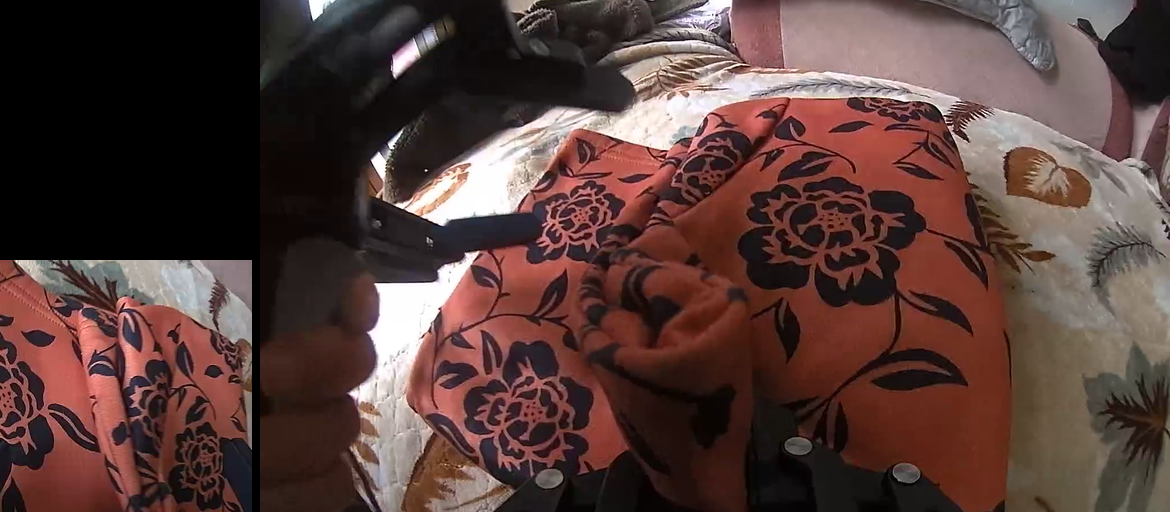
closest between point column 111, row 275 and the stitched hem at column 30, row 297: stitched hem at column 30, row 297
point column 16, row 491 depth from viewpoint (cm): 13
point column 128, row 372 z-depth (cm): 17
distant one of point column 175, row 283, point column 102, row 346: point column 175, row 283
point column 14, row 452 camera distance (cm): 13
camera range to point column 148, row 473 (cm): 15
